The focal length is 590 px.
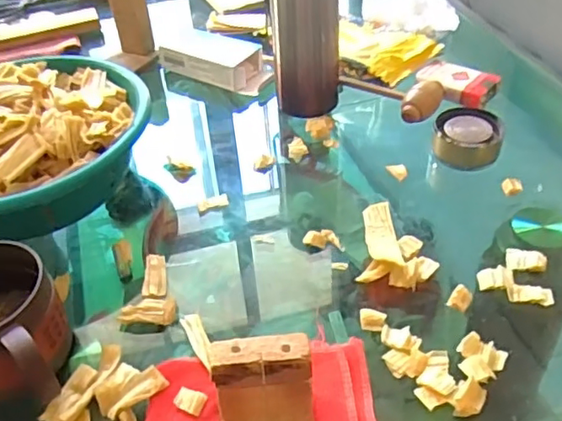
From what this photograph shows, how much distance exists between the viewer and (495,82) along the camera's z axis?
0.69m

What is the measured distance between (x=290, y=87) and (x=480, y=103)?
21.6 cm

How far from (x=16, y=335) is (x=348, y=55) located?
513 millimetres

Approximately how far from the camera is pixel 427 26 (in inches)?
30.62

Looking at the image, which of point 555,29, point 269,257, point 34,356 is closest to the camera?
point 34,356

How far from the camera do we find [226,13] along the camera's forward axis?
35.87 inches

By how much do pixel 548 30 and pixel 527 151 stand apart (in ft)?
0.79

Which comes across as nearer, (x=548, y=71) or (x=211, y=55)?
(x=211, y=55)

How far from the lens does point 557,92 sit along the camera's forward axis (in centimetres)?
114.5

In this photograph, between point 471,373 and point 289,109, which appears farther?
point 289,109

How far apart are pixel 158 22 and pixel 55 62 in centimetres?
26.8

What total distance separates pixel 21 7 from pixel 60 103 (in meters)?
0.54

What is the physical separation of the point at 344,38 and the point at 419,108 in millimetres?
184

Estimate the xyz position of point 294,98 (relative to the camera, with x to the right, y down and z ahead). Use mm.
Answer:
(16, -131, 695)

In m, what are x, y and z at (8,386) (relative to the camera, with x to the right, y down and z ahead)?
(-0.189, 0.123, 0.403)

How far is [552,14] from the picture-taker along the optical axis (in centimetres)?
112.0

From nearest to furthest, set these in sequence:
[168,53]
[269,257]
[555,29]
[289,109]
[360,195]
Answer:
[289,109], [168,53], [269,257], [360,195], [555,29]

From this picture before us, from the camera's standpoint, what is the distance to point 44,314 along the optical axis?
0.42m

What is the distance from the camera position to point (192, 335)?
46.2 cm

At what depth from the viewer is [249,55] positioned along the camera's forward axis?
0.75 metres

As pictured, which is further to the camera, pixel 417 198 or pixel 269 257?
pixel 417 198

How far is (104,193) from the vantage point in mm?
570

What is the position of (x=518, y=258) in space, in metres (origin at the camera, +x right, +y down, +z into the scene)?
(0.199, 0.040, 0.503)
